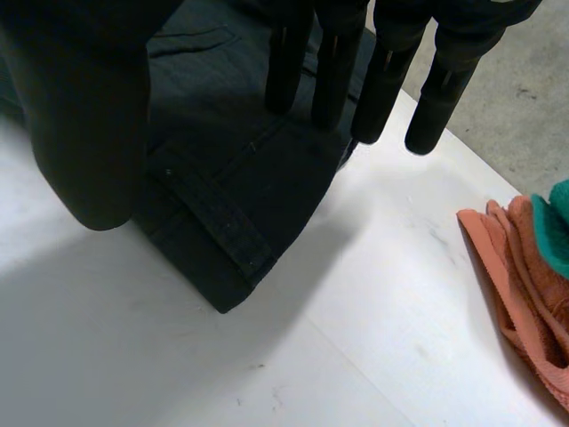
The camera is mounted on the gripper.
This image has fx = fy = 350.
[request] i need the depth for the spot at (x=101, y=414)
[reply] The camera is 9.3 centimeters from the spot at (x=101, y=414).
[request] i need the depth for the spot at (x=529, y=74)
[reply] The camera is 50.8 centimeters from the spot at (x=529, y=74).
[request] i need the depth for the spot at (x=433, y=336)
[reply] The camera is 18.4 centimeters from the spot at (x=433, y=336).
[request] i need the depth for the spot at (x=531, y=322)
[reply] The camera is 20.5 centimeters from the spot at (x=531, y=322).
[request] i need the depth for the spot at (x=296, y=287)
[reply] The camera is 15.5 centimeters from the spot at (x=296, y=287).
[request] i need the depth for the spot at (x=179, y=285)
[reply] The camera is 12.7 centimeters from the spot at (x=179, y=285).
